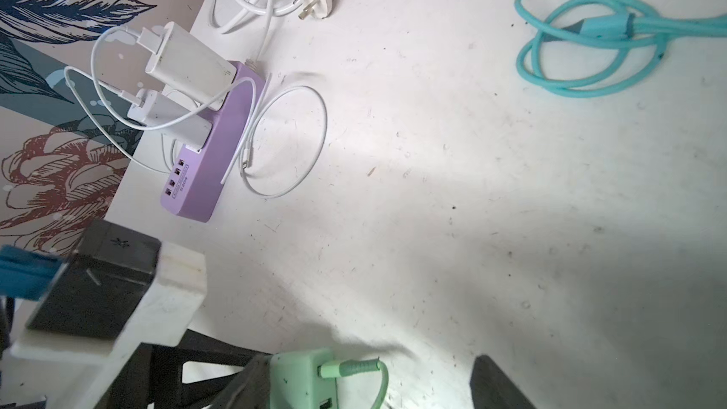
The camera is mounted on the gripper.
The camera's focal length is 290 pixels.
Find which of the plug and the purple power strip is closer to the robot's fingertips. The plug
